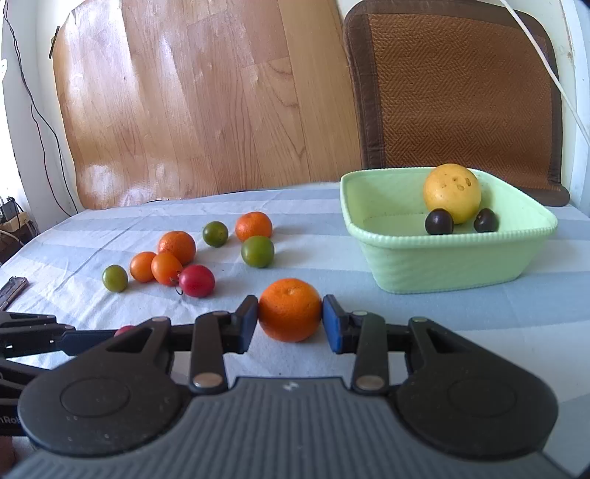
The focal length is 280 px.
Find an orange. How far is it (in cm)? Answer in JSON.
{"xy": [290, 306], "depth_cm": 13.4}
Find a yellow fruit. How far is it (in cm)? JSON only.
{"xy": [451, 188], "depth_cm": 22.5}
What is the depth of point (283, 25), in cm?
34.0
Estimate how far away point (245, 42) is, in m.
0.368
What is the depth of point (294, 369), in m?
0.144
